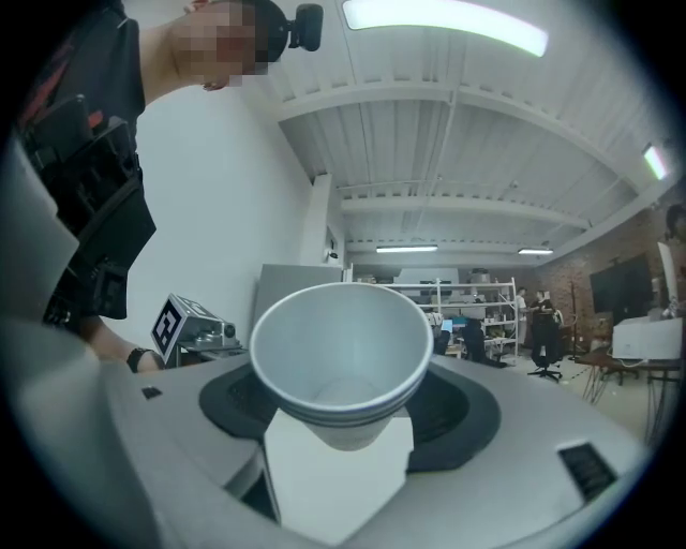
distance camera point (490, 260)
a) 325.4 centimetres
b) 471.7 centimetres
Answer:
a)
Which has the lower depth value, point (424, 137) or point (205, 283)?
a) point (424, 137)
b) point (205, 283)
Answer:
b)
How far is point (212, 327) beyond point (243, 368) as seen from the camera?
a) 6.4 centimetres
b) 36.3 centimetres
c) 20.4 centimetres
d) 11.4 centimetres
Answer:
d)
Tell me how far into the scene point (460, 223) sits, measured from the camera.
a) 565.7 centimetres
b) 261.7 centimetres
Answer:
b)
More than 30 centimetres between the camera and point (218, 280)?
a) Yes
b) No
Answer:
a)
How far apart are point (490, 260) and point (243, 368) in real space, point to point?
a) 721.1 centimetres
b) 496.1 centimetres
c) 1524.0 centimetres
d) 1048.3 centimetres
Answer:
b)
